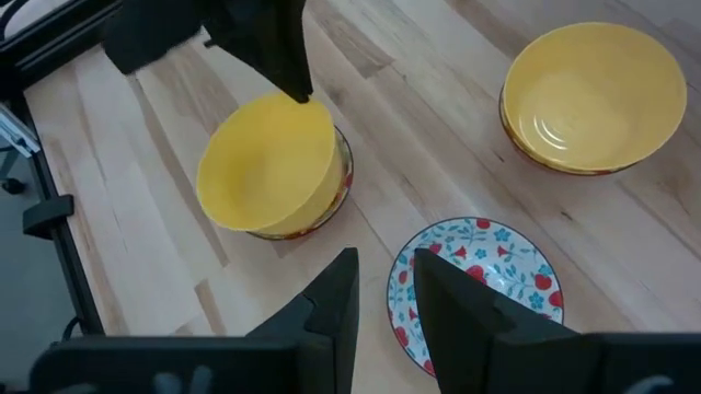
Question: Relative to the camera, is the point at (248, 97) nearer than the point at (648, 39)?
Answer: no

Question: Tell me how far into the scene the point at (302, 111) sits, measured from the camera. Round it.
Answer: 30 cm

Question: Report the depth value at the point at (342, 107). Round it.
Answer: 38 cm

